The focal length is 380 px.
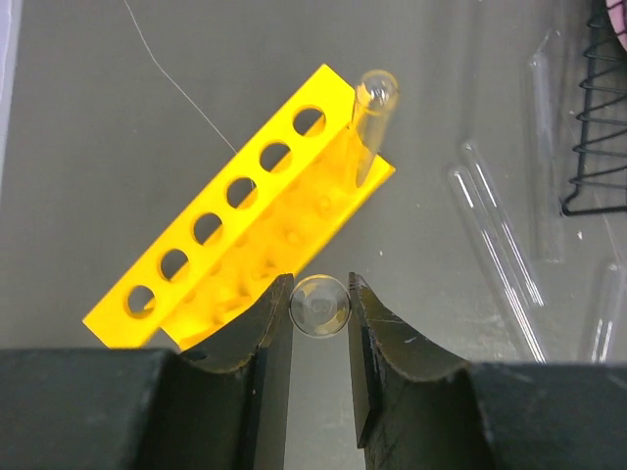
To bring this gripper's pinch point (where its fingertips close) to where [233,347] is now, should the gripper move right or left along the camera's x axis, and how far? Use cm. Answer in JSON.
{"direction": "left", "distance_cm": 1.9}

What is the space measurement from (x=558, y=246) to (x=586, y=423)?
342 millimetres

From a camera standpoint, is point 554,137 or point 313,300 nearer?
point 313,300

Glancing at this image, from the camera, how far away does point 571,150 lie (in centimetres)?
32.4

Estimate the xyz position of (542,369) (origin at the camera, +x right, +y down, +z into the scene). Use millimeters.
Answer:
(20, 12, 33)

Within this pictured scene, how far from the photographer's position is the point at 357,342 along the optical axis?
106 mm

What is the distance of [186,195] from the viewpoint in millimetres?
339

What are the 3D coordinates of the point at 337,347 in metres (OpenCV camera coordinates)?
(0.016, 0.094, 0.323)

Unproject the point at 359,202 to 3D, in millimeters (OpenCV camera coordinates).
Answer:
(34, -28, 319)

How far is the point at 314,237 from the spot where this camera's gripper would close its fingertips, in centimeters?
16.5

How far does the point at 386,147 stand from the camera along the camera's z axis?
333 mm

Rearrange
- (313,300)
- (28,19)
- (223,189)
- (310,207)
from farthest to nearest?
(28,19), (310,207), (223,189), (313,300)

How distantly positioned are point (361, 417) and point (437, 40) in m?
0.34

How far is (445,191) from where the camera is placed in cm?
32.7

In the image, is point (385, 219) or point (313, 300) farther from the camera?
point (385, 219)

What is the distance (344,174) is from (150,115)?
190 mm

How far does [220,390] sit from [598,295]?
1.197ft

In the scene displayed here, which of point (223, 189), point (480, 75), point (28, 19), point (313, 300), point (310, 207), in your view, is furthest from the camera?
point (28, 19)

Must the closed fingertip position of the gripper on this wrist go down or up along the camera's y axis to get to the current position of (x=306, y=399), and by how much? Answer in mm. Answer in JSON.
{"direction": "down", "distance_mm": 118}

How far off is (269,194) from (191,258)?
0.06 metres

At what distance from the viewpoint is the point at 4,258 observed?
0.34 m

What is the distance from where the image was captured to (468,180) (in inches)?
12.87

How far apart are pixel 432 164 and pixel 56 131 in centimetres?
34.3

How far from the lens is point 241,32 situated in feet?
1.14

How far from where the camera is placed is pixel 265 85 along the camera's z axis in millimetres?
343

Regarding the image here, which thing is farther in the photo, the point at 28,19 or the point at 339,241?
the point at 28,19

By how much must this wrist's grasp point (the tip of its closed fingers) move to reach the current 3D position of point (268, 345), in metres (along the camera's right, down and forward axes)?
(-0.012, 0.004, -0.068)
